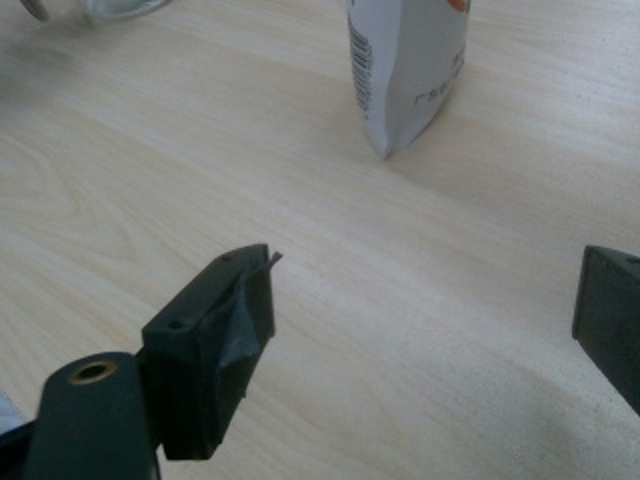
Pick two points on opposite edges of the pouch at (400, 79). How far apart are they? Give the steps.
Real span ≈ 4.0 cm
Opposite edges: (355, 79), (455, 79)
Apparent span = 455 - 355 = 100 px
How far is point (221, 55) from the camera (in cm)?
25.9
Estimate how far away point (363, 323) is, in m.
0.150
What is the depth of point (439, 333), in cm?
14.3
